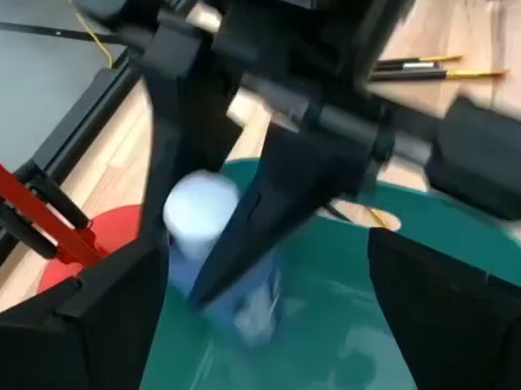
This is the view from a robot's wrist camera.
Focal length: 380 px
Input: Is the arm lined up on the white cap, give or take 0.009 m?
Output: no
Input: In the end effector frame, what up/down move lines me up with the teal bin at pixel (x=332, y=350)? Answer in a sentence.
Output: In the gripper's own frame, the teal bin's up/down displacement from the approach line is 0.143 m down.
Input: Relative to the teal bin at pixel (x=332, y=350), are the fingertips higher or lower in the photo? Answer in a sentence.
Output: The fingertips are higher in the photo.
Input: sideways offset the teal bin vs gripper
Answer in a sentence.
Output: Centering the tool tip on the teal bin calls for a sideways translation of 0.057 m to the right.
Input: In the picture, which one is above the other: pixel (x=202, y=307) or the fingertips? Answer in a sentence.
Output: In the picture, the fingertips are above pixel (x=202, y=307).
